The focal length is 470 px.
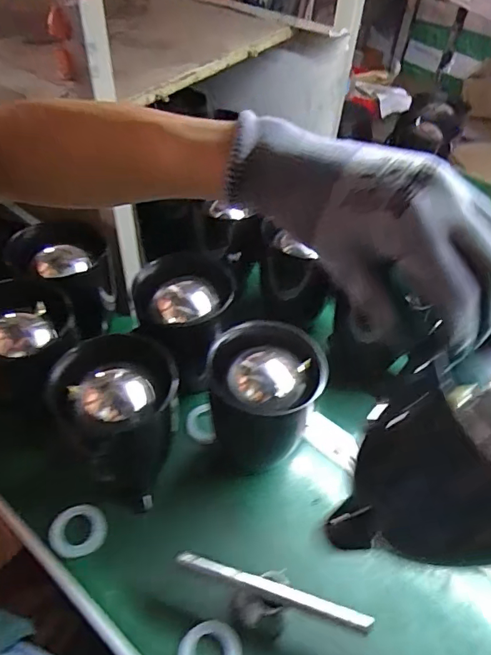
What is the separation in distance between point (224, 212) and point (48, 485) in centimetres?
45.6

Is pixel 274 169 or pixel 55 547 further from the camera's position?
pixel 55 547

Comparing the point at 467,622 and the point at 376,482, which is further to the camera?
the point at 467,622

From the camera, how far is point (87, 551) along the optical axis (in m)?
0.552

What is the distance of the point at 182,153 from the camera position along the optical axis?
27.0cm

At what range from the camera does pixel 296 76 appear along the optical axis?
3.266 feet

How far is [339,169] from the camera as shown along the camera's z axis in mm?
244

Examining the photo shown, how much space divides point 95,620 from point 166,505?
5.80 inches

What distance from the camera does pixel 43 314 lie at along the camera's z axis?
0.575 meters

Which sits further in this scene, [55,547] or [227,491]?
[227,491]

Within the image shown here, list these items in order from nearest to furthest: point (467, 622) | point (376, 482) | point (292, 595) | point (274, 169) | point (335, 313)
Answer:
point (274, 169)
point (376, 482)
point (292, 595)
point (467, 622)
point (335, 313)

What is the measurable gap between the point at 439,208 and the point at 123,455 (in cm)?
47.0

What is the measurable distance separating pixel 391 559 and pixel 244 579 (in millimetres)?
197

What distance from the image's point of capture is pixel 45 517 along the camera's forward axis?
591 mm

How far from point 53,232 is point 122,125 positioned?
0.459 m

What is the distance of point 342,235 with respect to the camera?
0.243 metres

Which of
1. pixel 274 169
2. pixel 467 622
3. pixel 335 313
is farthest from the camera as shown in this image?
pixel 335 313

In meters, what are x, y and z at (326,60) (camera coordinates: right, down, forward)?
(0.163, -0.537, 0.949)

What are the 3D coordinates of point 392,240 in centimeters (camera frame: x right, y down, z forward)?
(7.0, -4.1, 22.3)

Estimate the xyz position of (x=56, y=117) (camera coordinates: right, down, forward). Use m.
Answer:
(-0.117, -0.131, 0.292)

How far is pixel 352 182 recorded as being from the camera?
0.746 feet

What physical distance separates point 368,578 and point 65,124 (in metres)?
0.557

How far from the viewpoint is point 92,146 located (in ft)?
0.957
